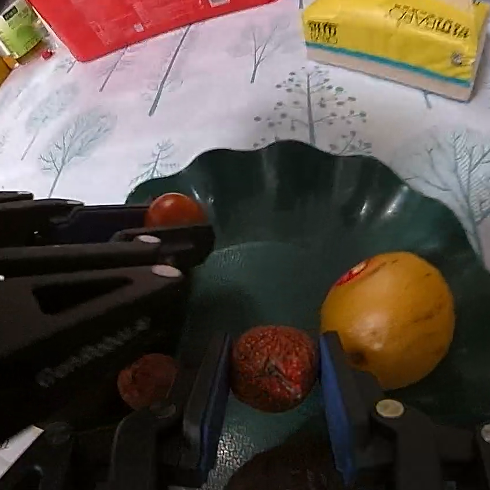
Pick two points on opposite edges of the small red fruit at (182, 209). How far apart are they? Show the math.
Physical size ≈ 2.6 cm
Opposite edges: (147, 209), (203, 209)
Apparent size = 203 − 147 = 56 px
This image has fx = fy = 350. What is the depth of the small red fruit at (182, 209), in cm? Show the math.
Distance from the camera = focal length × physical size ÷ apparent size = 350 × 2.6 ÷ 56 = 16.2 cm
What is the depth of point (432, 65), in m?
0.20
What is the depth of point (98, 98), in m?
0.31
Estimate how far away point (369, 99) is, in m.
0.23
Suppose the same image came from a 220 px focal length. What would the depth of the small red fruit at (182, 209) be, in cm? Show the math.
Distance from the camera = focal length × physical size ÷ apparent size = 220 × 2.6 ÷ 56 = 10.2 cm
